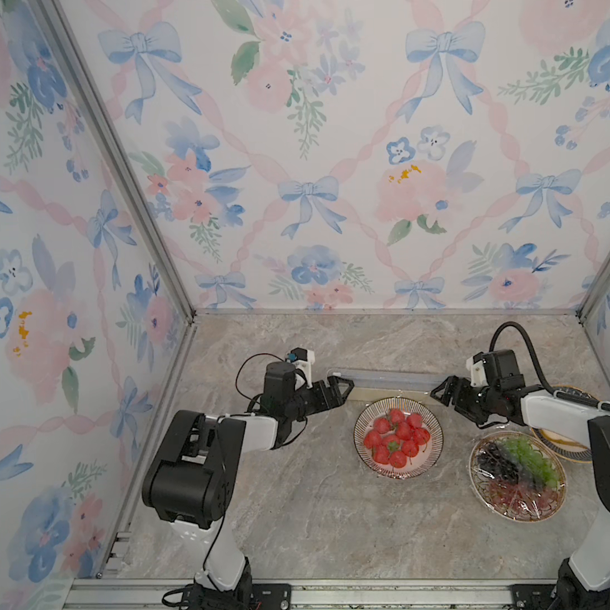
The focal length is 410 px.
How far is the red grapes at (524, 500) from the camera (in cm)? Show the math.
Edge pixels: (487, 495), (561, 504)
Physical size: about 15.3 cm
Size in the image = sqrt((561 - 487)^2 + (504 - 495)^2) = 75 px
Depth = focal length * physical size / size in the image = 410 * 15.3 / 75 = 83.6 cm
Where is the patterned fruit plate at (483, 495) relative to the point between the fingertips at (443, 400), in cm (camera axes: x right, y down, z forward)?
5.7, 18.5, -12.6
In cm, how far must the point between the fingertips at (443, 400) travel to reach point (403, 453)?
16.5
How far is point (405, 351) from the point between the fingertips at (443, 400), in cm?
21.2
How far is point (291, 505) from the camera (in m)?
0.88
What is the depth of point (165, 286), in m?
1.15
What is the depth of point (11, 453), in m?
0.63
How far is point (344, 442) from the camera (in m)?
0.97
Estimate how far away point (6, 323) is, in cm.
61.4
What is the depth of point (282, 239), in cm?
108.2
